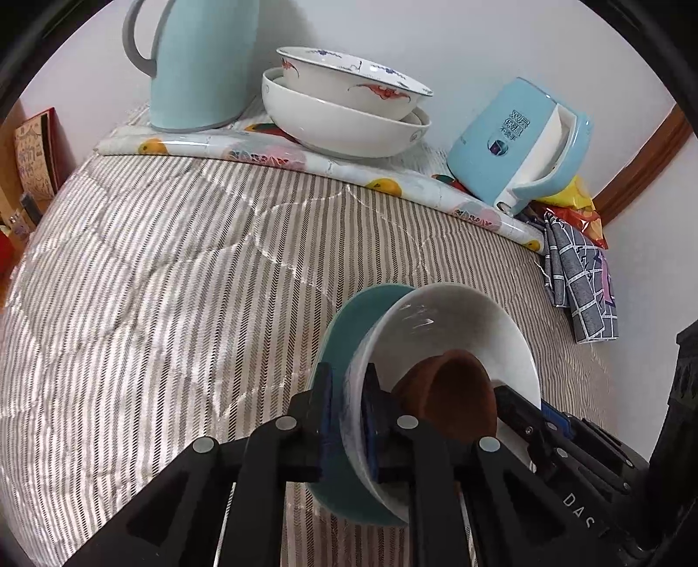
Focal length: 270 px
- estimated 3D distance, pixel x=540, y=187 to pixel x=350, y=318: 0.282 metres.
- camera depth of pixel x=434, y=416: 0.126 metres.
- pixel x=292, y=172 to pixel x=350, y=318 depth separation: 0.091 metres.
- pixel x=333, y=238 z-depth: 0.217 metres.
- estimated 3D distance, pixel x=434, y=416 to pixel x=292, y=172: 0.238 metres.
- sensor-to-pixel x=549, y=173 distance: 0.227 metres.
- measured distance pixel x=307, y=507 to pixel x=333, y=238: 0.199 metres.
